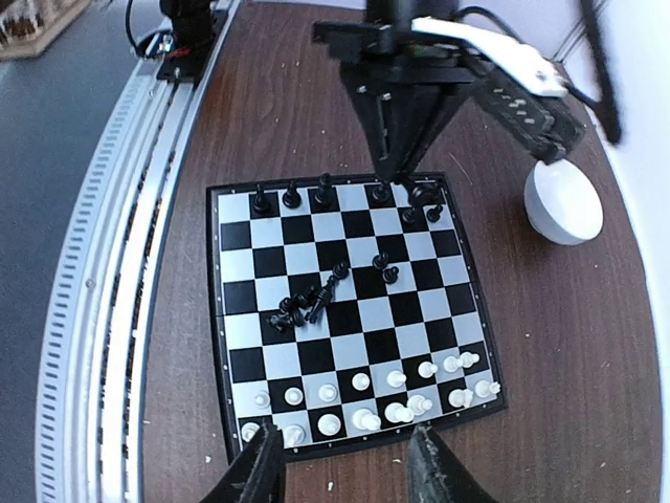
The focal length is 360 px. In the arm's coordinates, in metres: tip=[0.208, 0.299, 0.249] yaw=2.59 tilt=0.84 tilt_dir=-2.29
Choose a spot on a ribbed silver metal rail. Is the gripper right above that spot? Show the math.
Ribbed silver metal rail: pixel (105, 262)
Where the gripper would land: (300, 411)
Error right in the image ≈ -0.217 m
Error up in the image ≈ 0.135 m
Image right, in the arm's axes = (cos(yaw), sin(yaw)) = (cos(2.59), sin(2.59)) = (-0.852, 0.524)
Image up, in the arm's axes = (-sin(yaw), cos(yaw)) = (-0.524, -0.852)
Move = error right × image right + error up × image up = -0.217 × (-0.852, 0.524) + 0.135 × (-0.524, -0.852) = (0.114, -0.229) m
Goal = tip + move = (0.208, 0.299) + (0.114, -0.229) = (0.322, 0.070) m
Length of the move = √(0.114² + (-0.229)²) = 0.256 m
Lined up (within 0.02 m)? 0.256 ≥ 0.02, so no
